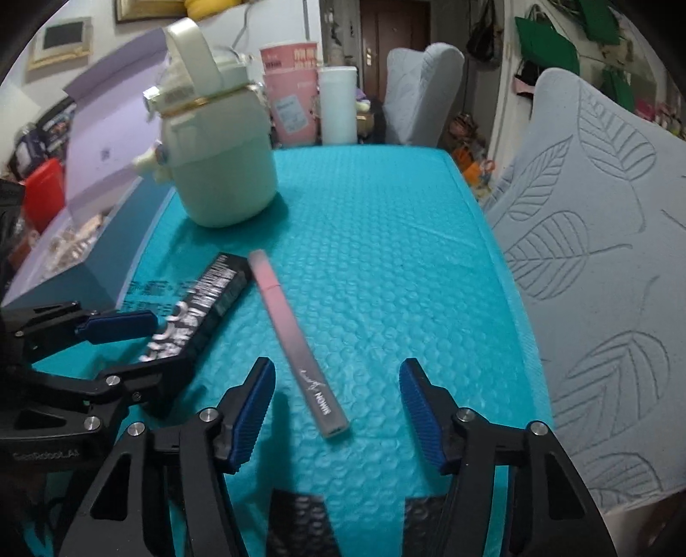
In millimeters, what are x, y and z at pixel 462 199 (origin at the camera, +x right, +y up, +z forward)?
(119, 89, 221)

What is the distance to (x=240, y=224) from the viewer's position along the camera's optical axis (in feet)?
0.731

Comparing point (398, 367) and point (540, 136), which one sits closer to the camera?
point (398, 367)

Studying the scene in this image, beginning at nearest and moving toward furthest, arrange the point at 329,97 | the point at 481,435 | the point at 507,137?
the point at 481,435, the point at 329,97, the point at 507,137

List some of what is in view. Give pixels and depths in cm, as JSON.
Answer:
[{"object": "slim pink tube", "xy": [296, 338], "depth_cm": 13.4}, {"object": "box", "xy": [202, 308], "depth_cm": 14.0}]

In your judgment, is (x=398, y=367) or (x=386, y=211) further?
(x=386, y=211)

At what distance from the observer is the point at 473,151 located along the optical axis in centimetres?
153.7

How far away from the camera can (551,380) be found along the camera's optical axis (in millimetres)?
159

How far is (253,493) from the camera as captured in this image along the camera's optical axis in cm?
9.3

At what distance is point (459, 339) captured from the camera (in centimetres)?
13.7

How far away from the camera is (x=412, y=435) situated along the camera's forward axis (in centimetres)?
10.8

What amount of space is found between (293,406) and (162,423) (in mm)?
80

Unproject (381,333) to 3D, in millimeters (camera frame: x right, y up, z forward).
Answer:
(24, -23, 145)

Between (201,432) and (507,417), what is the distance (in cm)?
13.6

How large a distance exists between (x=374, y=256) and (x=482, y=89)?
2302 mm

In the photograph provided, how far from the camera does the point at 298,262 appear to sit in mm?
186

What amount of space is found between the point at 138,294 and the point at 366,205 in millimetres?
214

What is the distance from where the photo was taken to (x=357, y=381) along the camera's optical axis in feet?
0.423
